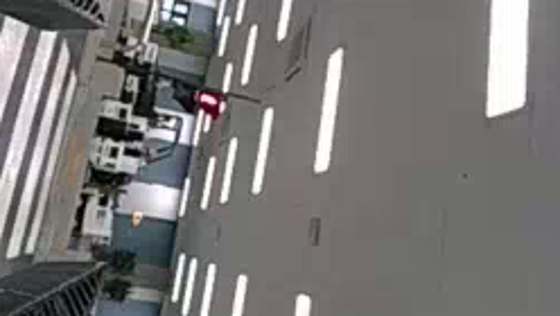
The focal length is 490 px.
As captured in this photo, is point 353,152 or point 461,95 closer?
point 461,95

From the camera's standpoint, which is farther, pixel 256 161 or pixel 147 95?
pixel 147 95

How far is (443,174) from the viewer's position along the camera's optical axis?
285.5 cm

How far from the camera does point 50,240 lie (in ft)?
20.638

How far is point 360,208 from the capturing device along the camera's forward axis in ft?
12.393

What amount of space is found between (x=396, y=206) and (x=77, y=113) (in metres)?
4.855

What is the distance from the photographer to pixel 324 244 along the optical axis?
4306 millimetres

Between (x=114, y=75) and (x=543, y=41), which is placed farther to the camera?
(x=114, y=75)

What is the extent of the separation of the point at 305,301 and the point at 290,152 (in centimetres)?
189.8

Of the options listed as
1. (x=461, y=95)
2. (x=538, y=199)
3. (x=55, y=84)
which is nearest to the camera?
(x=538, y=199)

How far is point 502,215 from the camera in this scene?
2.356 meters

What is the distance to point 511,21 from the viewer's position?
8.360 ft

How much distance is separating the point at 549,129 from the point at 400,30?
69.12 inches

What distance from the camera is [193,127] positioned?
514.53 inches

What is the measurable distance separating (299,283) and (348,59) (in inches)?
85.43

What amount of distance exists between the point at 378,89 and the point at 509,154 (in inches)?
63.85

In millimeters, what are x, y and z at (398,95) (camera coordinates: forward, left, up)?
(3548, -860, 453)

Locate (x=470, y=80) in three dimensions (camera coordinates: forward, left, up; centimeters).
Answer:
(279.0, -109.2, 44.8)

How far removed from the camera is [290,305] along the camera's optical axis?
4821 millimetres

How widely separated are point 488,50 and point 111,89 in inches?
209.37

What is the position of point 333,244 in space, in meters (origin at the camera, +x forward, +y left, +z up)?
(4.135, -0.444, -0.729)

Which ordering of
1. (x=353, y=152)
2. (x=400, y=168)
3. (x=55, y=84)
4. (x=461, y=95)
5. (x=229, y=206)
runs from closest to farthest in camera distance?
(x=461, y=95)
(x=400, y=168)
(x=353, y=152)
(x=55, y=84)
(x=229, y=206)

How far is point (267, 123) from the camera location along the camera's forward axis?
707.6 centimetres
